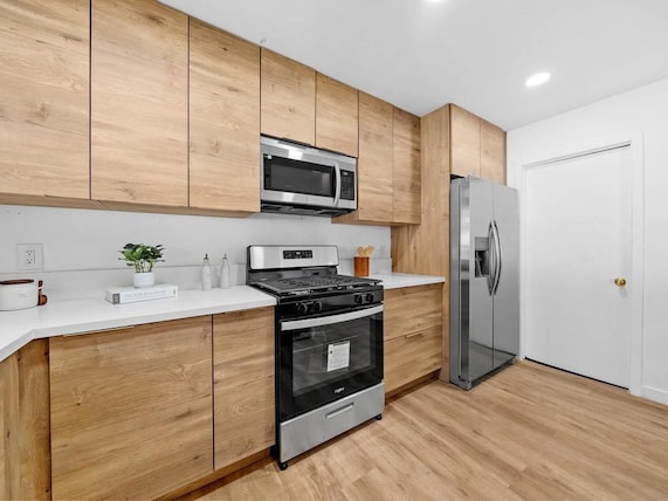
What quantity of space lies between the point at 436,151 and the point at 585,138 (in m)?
1.30

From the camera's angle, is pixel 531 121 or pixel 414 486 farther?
pixel 531 121

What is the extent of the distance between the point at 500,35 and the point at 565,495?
2.45 meters

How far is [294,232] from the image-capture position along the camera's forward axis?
89.8 inches

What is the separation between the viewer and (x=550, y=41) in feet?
5.46

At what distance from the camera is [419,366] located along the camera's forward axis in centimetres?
228

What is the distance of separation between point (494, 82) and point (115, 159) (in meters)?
2.50

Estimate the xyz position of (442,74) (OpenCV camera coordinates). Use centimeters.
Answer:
(79, -126, 201)

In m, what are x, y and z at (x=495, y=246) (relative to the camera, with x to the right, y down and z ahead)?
(1.47, -0.04, 2.51)

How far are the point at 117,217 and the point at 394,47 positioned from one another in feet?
6.40

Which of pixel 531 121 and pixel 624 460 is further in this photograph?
pixel 531 121

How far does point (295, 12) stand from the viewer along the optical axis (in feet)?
4.89

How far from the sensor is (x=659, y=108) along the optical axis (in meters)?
2.05

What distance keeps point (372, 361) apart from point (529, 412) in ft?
3.93

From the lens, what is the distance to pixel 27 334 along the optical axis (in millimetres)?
962

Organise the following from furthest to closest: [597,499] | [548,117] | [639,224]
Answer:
[548,117], [639,224], [597,499]

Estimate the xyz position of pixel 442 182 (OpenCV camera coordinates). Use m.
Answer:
(0.96, -0.60, 2.45)

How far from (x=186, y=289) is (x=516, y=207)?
9.95ft

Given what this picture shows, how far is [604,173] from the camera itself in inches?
93.2

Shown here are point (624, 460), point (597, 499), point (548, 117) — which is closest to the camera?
point (597, 499)

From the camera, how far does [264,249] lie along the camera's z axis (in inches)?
80.8

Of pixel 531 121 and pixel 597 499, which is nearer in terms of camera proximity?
pixel 597 499

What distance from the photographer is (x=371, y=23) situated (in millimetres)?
1563
